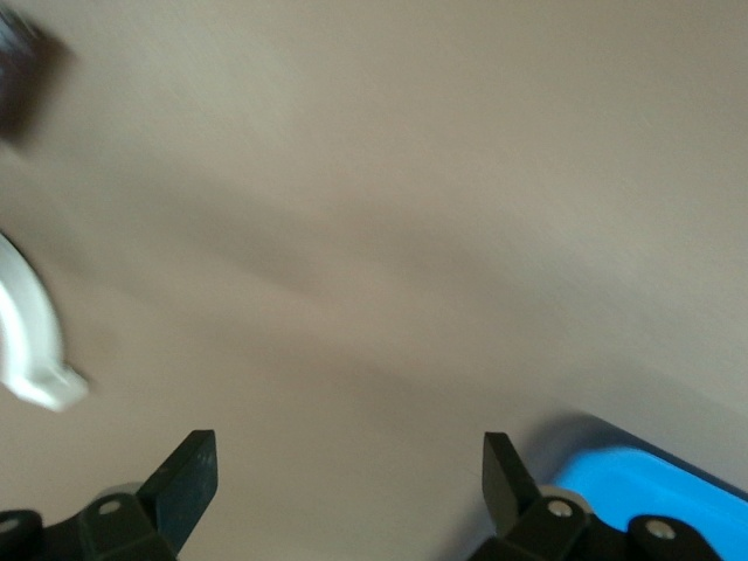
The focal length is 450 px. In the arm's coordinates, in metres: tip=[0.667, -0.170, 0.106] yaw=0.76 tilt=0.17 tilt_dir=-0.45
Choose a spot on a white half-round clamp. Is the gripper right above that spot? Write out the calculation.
White half-round clamp: pixel (35, 373)
Going straight down, the gripper lands at: (348, 344)
Error right in the image ≈ -0.170 m
Error up in the image ≈ -0.002 m
Image right, in the arm's axes = (cos(yaw), sin(yaw)) = (cos(0.76), sin(0.76)) = (0.725, 0.689)
Image up, in the arm's axes = (-sin(yaw), cos(yaw)) = (-0.689, 0.725)
Move = error right × image right + error up × image up = -0.170 × (0.725, 0.689) + (-0.002) × (-0.689, 0.725) = (-0.122, -0.119) m
Goal = tip + move = (0.667, -0.170) + (-0.122, -0.119) = (0.545, -0.289) m
Distance to move = √((-0.122)² + (-0.119)²) = 0.170 m
Lined up (within 0.02 m)? 0.170 ≥ 0.02, so no
